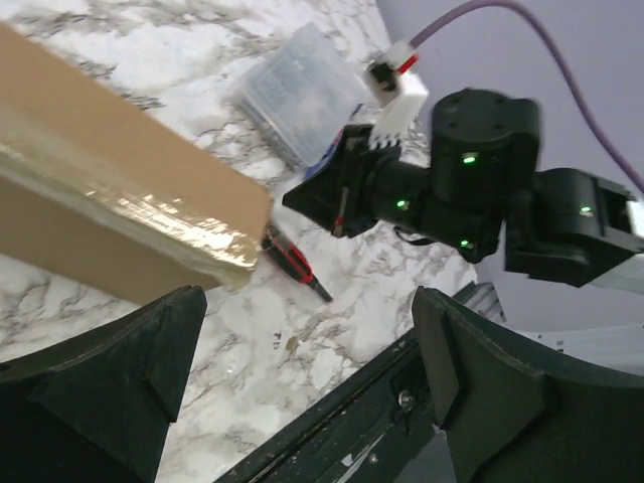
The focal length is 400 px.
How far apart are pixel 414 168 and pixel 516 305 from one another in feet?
2.016

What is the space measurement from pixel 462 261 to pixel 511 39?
418mm

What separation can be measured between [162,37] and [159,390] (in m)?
0.458

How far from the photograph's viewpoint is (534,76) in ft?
2.282

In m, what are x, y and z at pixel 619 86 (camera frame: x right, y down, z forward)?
(0.471, -0.257, 0.625)

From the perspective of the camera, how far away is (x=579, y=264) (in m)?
0.271

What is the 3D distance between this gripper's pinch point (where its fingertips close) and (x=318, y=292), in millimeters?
364

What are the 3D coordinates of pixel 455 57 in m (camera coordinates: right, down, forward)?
(0.257, -0.373, 0.773)

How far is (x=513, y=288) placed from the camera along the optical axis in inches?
32.12

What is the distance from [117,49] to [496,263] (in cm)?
75.2

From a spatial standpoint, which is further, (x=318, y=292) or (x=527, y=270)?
(x=318, y=292)

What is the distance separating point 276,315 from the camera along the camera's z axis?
0.461 metres

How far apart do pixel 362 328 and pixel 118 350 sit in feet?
1.588

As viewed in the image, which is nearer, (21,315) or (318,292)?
(21,315)

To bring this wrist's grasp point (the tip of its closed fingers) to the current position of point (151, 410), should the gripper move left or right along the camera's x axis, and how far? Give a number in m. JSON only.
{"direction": "left", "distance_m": 0.040}

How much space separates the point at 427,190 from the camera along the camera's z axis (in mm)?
317

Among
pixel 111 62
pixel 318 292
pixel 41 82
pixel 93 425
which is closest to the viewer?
pixel 93 425

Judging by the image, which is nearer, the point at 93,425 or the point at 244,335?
the point at 93,425

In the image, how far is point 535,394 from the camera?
0.217 feet

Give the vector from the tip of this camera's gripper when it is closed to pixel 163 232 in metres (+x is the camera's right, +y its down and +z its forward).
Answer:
(-0.078, -0.026, 0.057)

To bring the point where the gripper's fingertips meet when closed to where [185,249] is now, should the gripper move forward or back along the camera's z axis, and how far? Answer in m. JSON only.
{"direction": "forward", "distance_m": 0.066}

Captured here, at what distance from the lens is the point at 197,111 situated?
454mm

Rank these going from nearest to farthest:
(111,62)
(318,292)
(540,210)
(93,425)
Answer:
1. (93,425)
2. (540,210)
3. (111,62)
4. (318,292)

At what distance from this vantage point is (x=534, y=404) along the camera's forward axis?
2.60 inches

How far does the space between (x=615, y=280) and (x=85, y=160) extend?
360 mm

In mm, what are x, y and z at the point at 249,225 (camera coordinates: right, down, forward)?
(-46, -13, 241)

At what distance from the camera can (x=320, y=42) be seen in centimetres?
57.8
